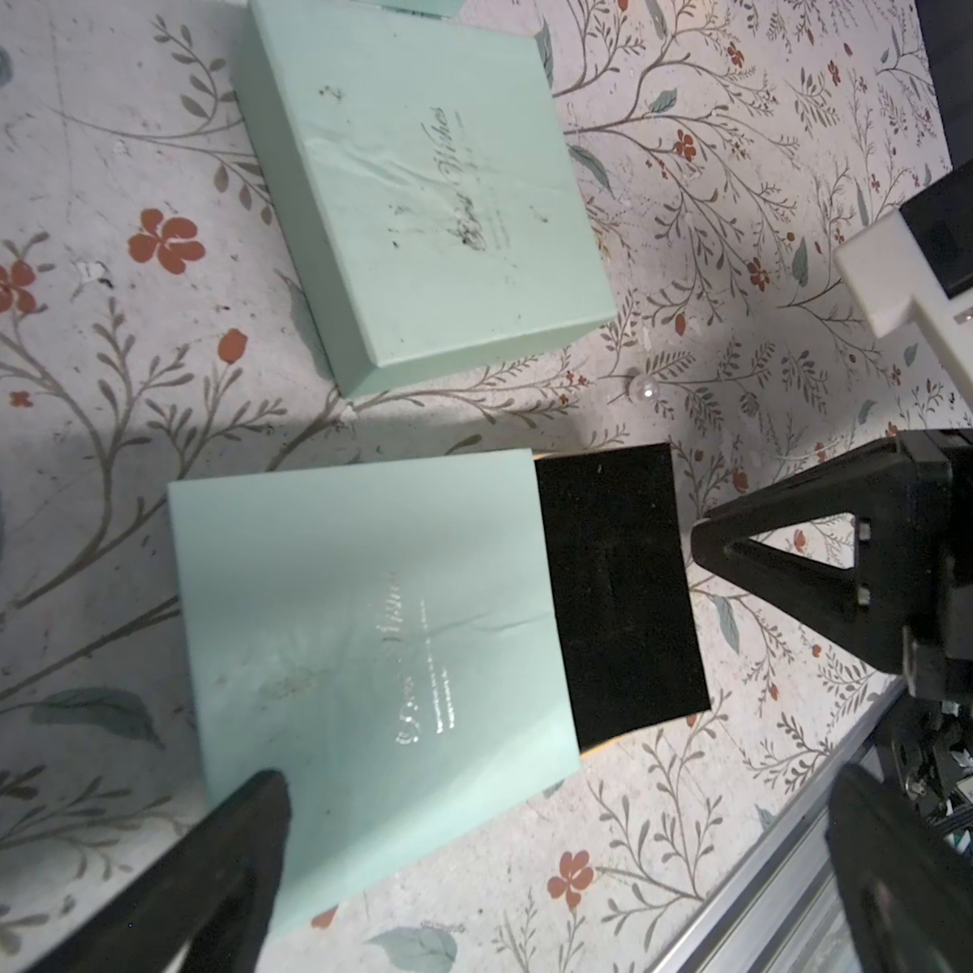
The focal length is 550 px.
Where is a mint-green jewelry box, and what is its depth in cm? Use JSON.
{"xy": [396, 109], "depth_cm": 15.2}
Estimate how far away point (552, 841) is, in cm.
19.5
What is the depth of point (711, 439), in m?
0.27
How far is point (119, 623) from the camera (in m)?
0.13
